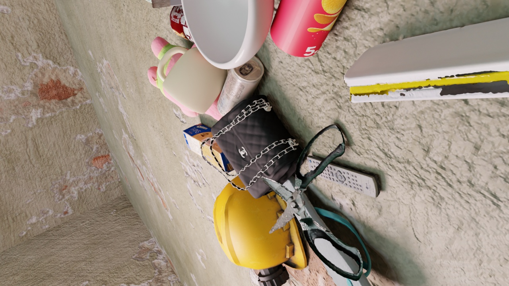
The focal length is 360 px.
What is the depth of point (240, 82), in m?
0.61
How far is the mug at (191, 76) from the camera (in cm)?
66.4
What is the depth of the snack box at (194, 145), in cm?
85.9
